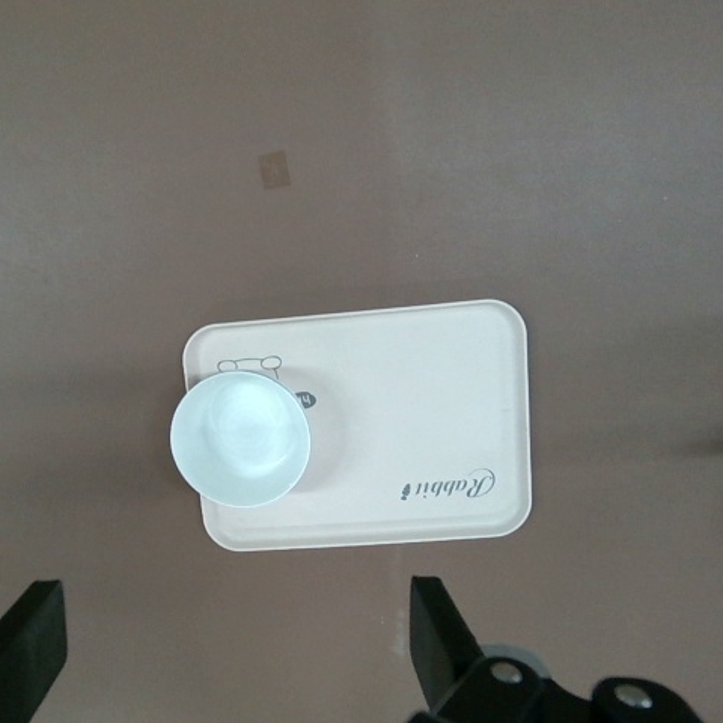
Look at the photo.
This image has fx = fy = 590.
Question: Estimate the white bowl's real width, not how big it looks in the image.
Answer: 0.120 m.

